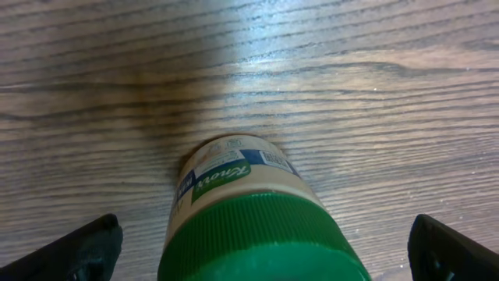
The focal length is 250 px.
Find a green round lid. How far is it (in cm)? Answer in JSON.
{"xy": [262, 237], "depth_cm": 6.5}
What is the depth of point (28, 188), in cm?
13.1
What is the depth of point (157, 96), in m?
0.126
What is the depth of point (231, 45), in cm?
12.3
